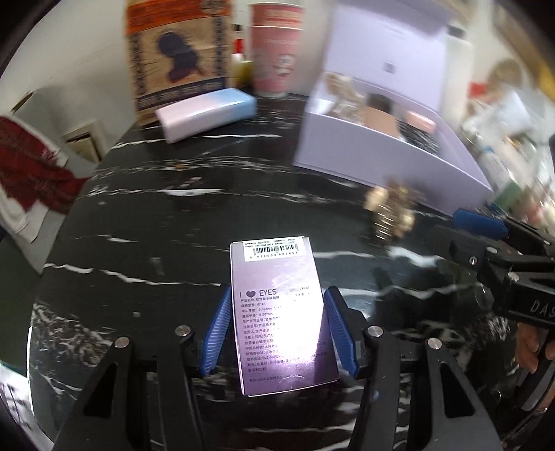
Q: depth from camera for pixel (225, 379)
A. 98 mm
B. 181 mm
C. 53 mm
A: A
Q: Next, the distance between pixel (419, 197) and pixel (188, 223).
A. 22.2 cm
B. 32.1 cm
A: A
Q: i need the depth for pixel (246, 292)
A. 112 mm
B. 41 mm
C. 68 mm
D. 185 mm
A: A
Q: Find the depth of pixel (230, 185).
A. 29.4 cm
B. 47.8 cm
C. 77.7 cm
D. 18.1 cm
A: D
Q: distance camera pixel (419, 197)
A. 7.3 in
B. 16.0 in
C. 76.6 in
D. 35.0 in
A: A
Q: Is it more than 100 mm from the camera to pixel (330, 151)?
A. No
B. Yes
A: B
